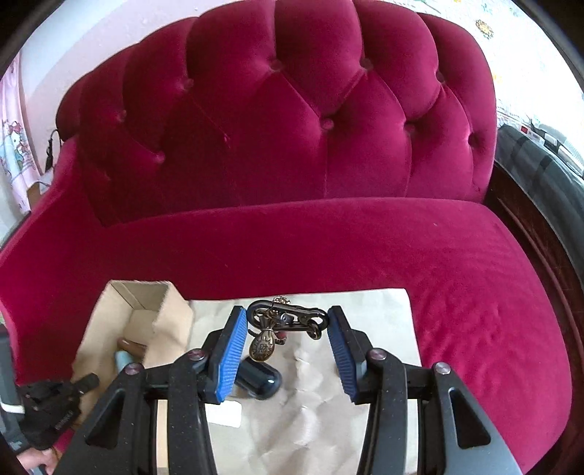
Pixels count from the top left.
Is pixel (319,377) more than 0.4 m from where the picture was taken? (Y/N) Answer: N
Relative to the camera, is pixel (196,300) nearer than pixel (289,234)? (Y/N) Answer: Y
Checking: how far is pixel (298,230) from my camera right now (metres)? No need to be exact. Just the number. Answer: 0.36
